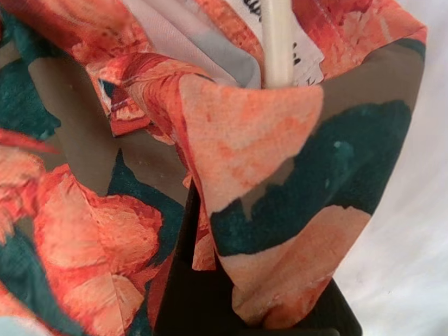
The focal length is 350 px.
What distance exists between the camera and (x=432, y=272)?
16.1 centimetres

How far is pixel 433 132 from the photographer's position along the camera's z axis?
5.48 inches

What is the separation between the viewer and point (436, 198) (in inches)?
5.85

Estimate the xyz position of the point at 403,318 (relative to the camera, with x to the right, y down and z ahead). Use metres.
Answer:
(0.088, 0.074, 0.173)

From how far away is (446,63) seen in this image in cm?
13.0

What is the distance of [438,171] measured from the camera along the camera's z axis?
0.144m

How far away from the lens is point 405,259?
0.531ft

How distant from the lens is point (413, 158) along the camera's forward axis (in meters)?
0.145

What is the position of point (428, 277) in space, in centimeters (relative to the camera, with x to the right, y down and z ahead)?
(9.3, 5.0, 16.2)

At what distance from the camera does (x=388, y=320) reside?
0.577 feet

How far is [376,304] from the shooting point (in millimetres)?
174

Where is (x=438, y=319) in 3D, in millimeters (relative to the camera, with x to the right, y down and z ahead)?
(102, 72, 169)
